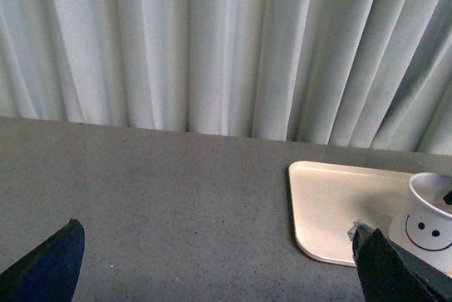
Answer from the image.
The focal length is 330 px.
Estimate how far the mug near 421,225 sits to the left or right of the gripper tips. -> Should be 26.0 cm right.
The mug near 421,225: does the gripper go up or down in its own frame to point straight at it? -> It's down.
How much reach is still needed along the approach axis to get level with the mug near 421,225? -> The mug near 421,225 is 21.0 cm ahead.
